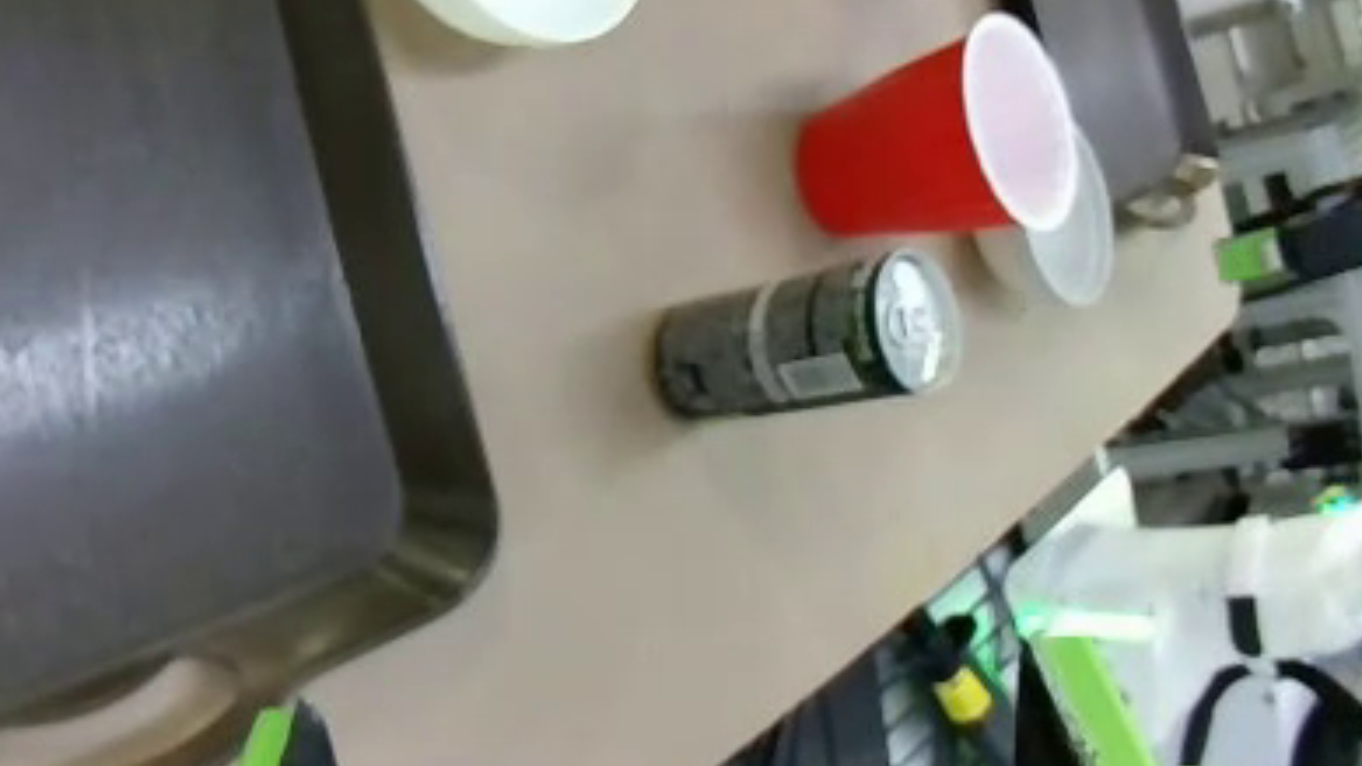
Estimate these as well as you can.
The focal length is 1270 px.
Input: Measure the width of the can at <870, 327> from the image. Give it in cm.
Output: about 4.6 cm
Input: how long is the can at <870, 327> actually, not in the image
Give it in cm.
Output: about 12.2 cm
